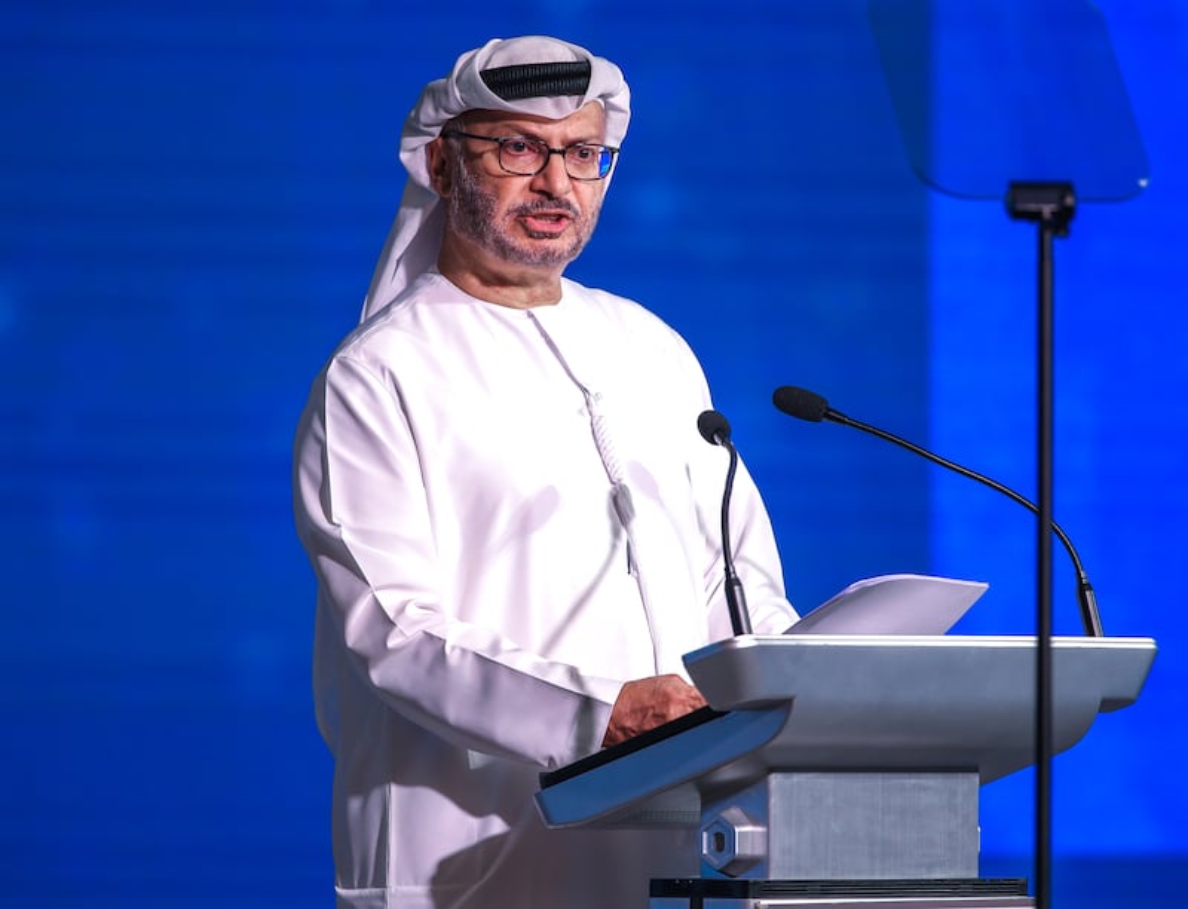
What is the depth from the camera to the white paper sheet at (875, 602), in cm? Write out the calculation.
Edge pixels: (787, 632), (988, 588)
True size across the view ≈ 20.8 cm
Size in pixels = √((988 − 787)² + (632 − 588)²) = 206 px
Focal length ≈ 6150 px
Depth = focal length × true size / size in pixels = 6150 × 20.8 / 206 = 621.0 cm
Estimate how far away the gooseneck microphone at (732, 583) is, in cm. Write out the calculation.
Edge pixels: (713, 409), (749, 634)
True size across the view ≈ 23.3 cm
Size in pixels = √((749 − 713)² + (634 − 409)²) = 228 px
Depth = focal length × true size / size in pixels = 6150 × 23.3 / 228 = 628.5 cm
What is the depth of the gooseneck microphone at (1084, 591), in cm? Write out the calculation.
Edge pixels: (776, 388), (1102, 625)
True size across the view ≈ 42.1 cm
Size in pixels = √((1102 − 776)² + (625 − 388)²) = 403 px
Depth = focal length × true size / size in pixels = 6150 × 42.1 / 403 = 642.5 cm
